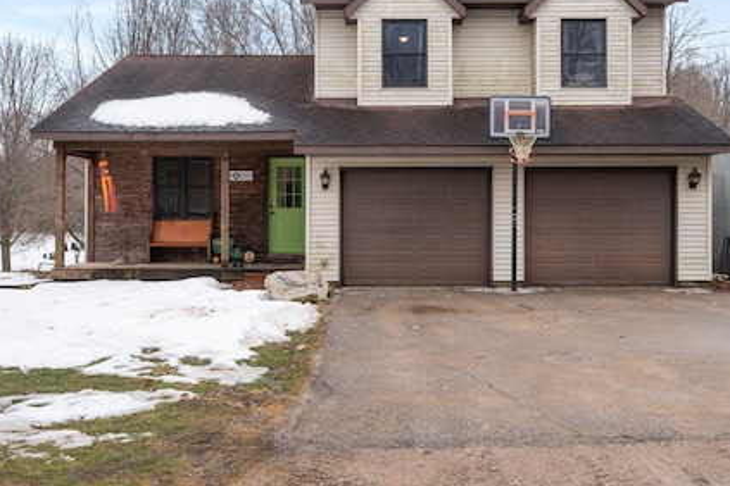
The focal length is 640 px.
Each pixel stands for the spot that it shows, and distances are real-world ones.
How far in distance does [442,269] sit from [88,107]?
788 cm

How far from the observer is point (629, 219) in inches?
486

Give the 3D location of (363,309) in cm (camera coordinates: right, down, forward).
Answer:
(-3, 102, 1003)

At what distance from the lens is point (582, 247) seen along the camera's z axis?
1243 cm

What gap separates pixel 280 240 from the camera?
13.9 m

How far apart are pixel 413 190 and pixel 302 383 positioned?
7.12 meters

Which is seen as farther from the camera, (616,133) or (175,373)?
(616,133)

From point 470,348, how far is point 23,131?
17.3 metres

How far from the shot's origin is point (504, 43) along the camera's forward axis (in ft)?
42.9

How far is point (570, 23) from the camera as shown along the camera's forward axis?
499 inches

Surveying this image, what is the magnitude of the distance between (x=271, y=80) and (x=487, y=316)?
8110 millimetres

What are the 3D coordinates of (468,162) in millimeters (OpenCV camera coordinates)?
(1996, -1556, 12170)

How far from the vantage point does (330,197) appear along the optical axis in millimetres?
12349

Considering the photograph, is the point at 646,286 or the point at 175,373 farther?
the point at 646,286

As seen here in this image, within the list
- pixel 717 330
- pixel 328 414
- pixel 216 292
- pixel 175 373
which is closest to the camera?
pixel 328 414

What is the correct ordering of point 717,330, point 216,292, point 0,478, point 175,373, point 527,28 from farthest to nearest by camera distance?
point 527,28 → point 216,292 → point 717,330 → point 175,373 → point 0,478

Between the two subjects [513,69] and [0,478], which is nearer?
[0,478]

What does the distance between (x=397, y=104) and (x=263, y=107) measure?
279 cm

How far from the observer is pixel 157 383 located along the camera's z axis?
5597mm

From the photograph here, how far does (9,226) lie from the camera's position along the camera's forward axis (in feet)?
62.5

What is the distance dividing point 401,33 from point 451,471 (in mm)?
10575

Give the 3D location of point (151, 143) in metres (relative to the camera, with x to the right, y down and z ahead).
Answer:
(-4.39, -2.05, 13.00)

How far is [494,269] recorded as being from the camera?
12366 mm
